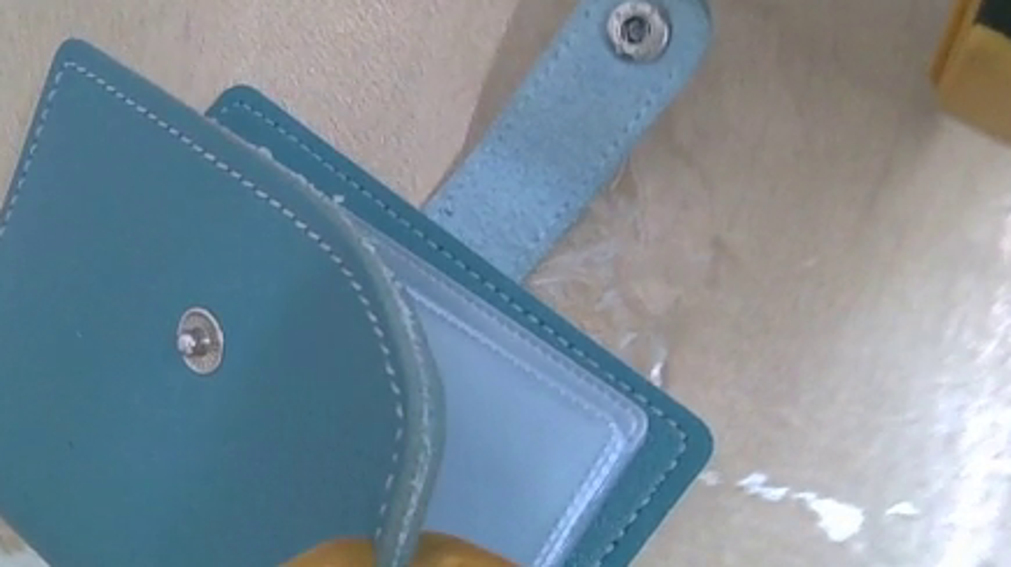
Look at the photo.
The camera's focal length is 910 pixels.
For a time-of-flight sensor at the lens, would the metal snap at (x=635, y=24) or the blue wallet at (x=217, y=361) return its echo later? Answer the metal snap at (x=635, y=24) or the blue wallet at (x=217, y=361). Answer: the metal snap
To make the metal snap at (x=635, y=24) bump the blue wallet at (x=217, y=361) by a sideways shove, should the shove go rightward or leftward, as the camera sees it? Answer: leftward
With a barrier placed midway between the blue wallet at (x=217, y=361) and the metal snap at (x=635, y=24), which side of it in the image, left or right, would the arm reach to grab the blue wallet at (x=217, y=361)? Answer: left
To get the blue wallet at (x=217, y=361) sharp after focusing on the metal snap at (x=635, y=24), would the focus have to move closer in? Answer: yes
